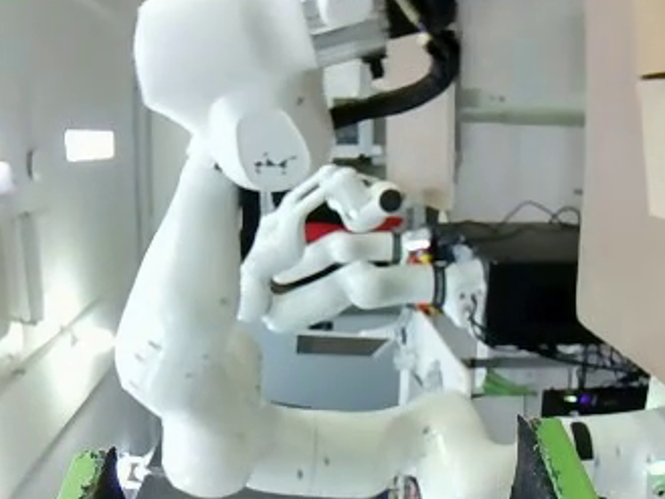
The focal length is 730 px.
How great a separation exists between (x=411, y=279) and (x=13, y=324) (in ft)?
5.717

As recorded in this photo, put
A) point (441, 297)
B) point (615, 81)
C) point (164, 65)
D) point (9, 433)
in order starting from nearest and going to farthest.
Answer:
1. point (164, 65)
2. point (615, 81)
3. point (441, 297)
4. point (9, 433)

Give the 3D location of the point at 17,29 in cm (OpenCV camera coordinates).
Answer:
(-124.4, -89.0, 265.7)

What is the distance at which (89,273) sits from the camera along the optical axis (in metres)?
3.535

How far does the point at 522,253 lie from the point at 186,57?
1.420 metres

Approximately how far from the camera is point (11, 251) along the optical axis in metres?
2.698

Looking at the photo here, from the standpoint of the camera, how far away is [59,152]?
10.227 feet

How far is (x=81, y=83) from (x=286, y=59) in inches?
123.96

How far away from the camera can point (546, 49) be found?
2.921m

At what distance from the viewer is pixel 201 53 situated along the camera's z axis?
0.495m

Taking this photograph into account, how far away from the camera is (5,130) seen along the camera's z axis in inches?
102.78

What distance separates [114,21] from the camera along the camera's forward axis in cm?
370.5

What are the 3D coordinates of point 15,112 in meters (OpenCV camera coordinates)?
(-1.242, -0.551, 2.678)

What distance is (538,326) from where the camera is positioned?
172.6 cm

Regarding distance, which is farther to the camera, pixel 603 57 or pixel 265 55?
pixel 603 57

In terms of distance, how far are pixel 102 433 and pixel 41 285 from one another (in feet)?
3.802

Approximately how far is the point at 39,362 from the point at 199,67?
273.9cm

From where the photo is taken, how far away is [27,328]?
9.382 feet

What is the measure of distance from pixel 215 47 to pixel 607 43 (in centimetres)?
58.8

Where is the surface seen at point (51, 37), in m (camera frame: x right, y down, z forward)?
(-1.220, -0.941, 2.973)

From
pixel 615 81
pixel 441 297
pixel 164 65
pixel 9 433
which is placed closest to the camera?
pixel 164 65

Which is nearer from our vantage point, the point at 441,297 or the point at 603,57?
the point at 603,57

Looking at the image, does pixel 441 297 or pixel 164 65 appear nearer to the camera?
pixel 164 65
